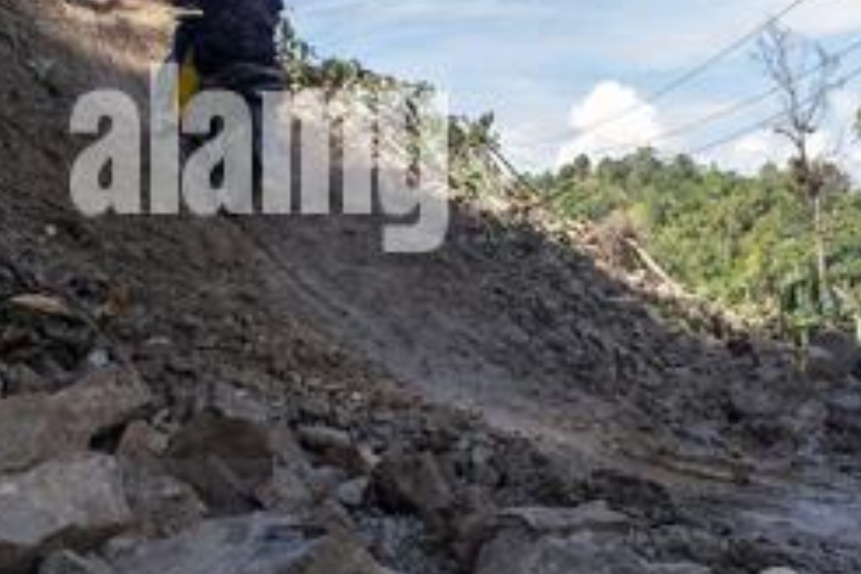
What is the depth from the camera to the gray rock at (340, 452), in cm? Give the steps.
Edge pixels: (293, 432), (379, 461)
Actual span across the view: about 34.7 cm
Span in the image = sqrt((379 - 293)^2 + (461 - 432)^2) = 91 px
Focal length: about 1350 px
Distance = focal length * actual span / span in the image = 1350 * 34.7 / 91 = 514.8 cm
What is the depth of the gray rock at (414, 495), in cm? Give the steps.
Edge pixels: (376, 490), (454, 490)
Actual span across the view: about 27.0 cm
Span in the image = 454 - 376 = 78 px
Distance = focal length * actual span / span in the image = 1350 * 27.0 / 78 = 467.3 cm
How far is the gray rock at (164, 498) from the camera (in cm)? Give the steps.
Edge pixels: (127, 504), (204, 504)
Actual span across the view: about 22.7 cm
Span in the image = 204 - 127 = 77 px
Distance = focal length * actual span / span in the image = 1350 * 22.7 / 77 = 398.0 cm
